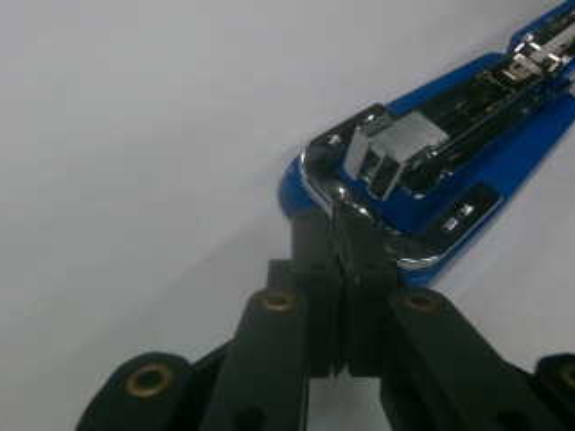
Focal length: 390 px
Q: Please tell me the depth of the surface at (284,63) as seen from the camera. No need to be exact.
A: 166 millimeters
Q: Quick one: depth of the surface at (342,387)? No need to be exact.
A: 98 millimeters
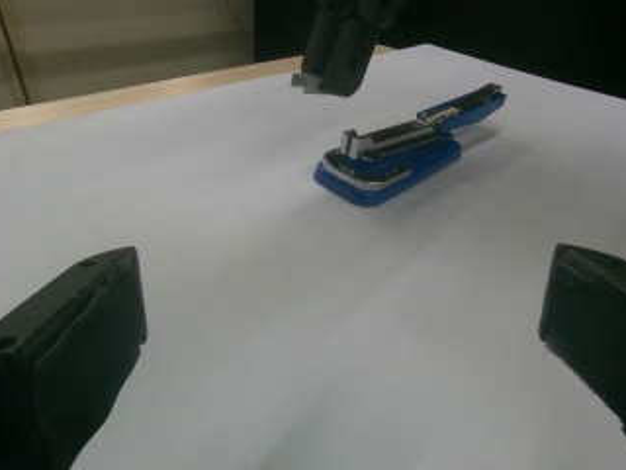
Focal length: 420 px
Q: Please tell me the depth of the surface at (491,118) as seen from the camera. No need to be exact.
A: 448 millimeters
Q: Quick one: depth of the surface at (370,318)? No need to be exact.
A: 208 millimeters
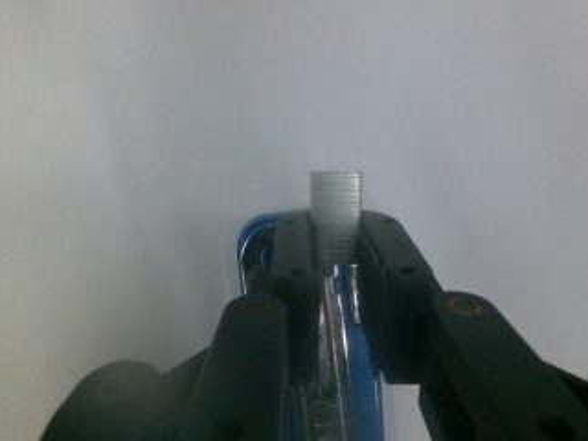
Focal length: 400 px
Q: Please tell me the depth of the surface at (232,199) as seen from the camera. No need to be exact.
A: 180 millimeters
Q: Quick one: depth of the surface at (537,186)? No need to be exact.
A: 177 millimeters
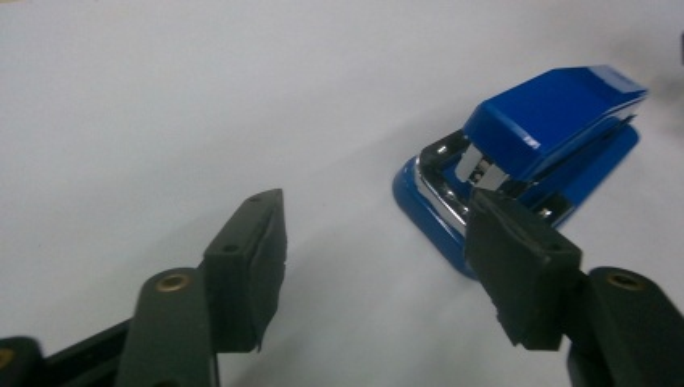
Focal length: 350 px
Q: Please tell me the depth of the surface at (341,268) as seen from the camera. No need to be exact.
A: 121 millimeters
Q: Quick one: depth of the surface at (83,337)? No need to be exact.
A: 97 millimeters
